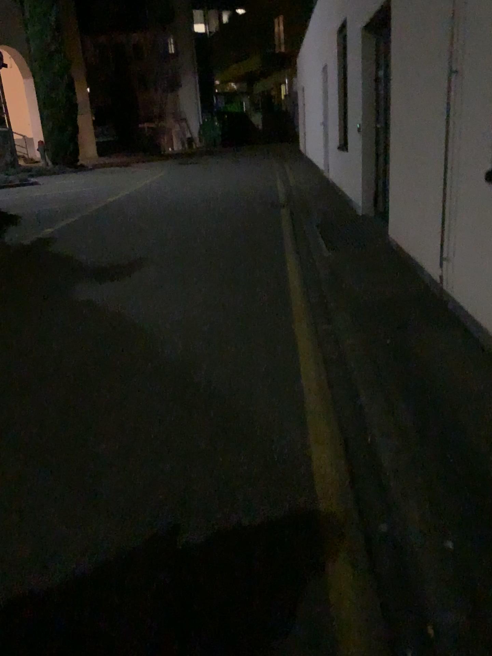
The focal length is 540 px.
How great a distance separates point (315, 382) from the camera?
9.59 ft

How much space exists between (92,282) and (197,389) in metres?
2.38

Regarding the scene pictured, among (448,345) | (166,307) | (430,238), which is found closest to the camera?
(448,345)

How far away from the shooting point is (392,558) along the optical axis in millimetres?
1721

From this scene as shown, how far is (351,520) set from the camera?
6.35 feet

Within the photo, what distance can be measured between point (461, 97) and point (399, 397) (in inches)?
68.5

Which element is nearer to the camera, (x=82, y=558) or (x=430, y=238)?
(x=82, y=558)

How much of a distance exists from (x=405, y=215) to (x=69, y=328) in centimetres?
285

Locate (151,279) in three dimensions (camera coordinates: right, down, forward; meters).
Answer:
(-0.85, -0.37, 4.89)

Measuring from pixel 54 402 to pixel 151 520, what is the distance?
1165 millimetres

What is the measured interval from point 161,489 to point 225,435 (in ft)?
1.45

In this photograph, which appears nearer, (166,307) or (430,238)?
(430,238)

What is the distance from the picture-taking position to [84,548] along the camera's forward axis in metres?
1.84

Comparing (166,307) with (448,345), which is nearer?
(448,345)

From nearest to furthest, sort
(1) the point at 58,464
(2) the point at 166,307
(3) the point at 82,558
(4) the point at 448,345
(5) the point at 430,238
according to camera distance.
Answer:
(3) the point at 82,558, (1) the point at 58,464, (4) the point at 448,345, (5) the point at 430,238, (2) the point at 166,307

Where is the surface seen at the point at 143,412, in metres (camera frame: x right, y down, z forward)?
(-0.51, 0.46, 2.71)

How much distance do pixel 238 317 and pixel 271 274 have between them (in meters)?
1.06

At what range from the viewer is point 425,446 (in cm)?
224

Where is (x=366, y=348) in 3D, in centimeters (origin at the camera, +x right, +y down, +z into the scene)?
(73, 17, 325)

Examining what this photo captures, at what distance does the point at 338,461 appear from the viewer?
7.36ft

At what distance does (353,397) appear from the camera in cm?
273

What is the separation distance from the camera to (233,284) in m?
4.66

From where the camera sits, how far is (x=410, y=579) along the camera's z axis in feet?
5.37
